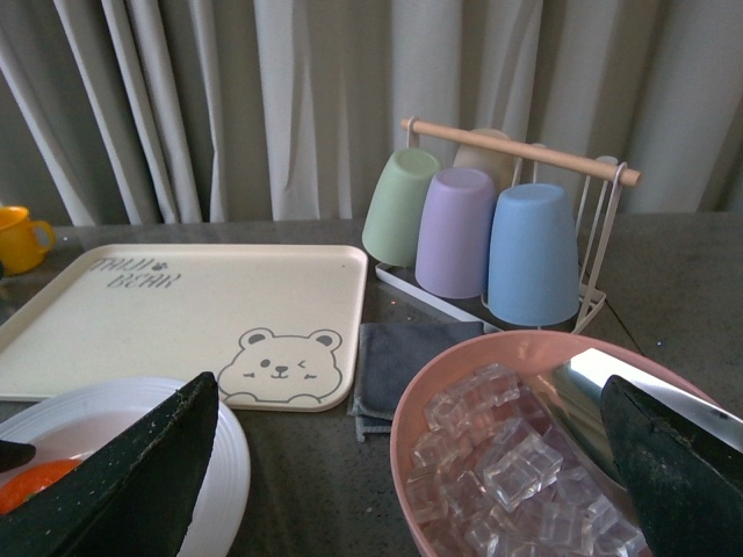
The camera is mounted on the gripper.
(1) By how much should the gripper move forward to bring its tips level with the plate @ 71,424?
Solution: 175 mm
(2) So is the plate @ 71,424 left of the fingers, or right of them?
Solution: left
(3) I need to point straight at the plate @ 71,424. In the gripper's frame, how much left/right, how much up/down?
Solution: 241 mm left and 201 mm down
